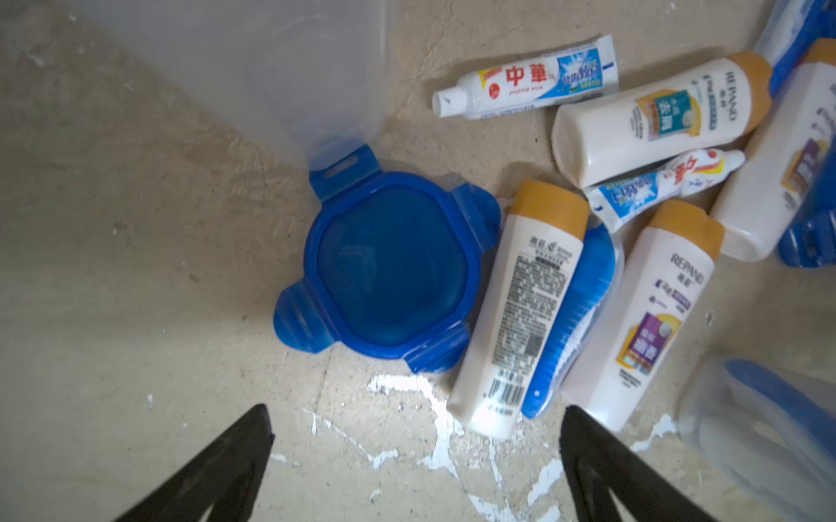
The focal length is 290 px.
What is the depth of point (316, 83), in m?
0.144
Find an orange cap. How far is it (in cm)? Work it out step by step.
Position in the image: (544, 202)
Edges: (517, 193), (587, 220)
Span in pixels = √((587 − 517)² + (220 − 193)²) = 75 px
True span ≈ 3.7 cm
Depth = focal length × true span / span in pixels = 290 × 3.7 / 75 = 14.3 cm
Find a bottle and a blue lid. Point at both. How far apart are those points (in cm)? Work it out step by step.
Bottle: pixel (541, 243), depth ≈ 14.1 cm
Blue lid: pixel (399, 236), depth ≈ 14.7 cm
Gap in the image plane ≈ 6.9 cm
Depth gap = 14.7 − 14.1 = 0.6 cm
Total distance = √(gap in the image plane² + depth gap²) = √(6.9² + 0.6²) = 6.9 cm
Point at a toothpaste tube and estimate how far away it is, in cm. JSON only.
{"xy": [570, 75], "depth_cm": 15.4}
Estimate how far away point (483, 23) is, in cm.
15.4
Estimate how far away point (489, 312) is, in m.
0.145
